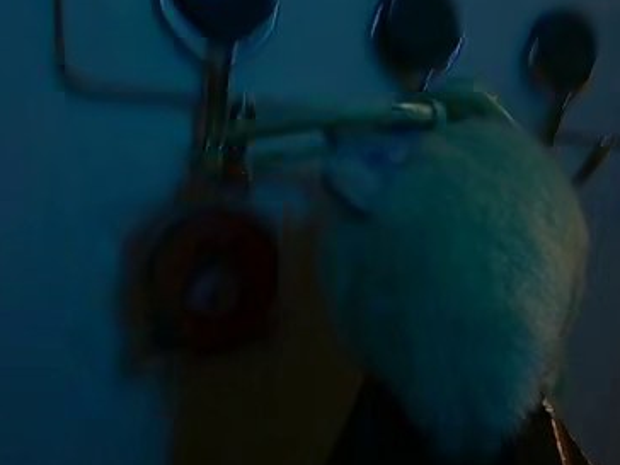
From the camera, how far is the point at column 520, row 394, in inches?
Its depth is about 2.9 inches.
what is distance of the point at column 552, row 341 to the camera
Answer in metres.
The depth is 0.075 metres.
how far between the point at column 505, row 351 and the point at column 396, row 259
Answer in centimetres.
Around 1.6 centimetres, point to point.
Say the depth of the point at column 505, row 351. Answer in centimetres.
It's about 7.3 centimetres away.
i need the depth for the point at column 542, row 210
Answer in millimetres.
It's about 81 millimetres away.
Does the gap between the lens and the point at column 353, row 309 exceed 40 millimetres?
yes
